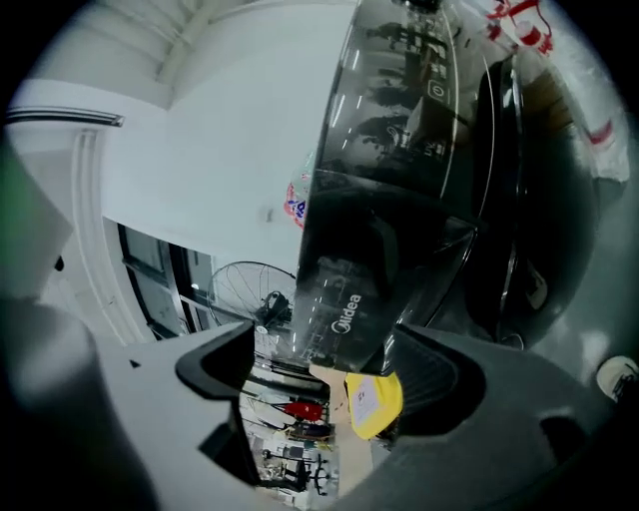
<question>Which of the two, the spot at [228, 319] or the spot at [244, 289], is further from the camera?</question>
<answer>The spot at [228, 319]</answer>
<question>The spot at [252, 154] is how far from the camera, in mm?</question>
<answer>793 millimetres</answer>
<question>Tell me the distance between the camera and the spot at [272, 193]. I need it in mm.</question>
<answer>871 millimetres</answer>
